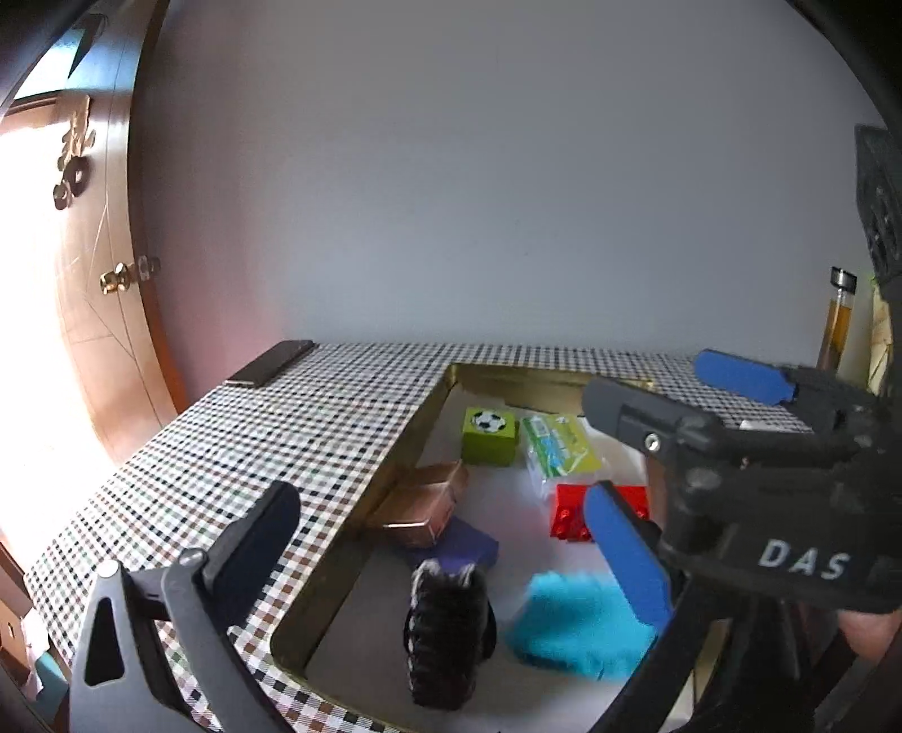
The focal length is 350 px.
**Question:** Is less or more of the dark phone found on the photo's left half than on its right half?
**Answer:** more

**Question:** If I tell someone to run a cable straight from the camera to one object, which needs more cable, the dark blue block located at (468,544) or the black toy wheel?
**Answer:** the dark blue block

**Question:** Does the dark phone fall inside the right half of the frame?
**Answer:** no

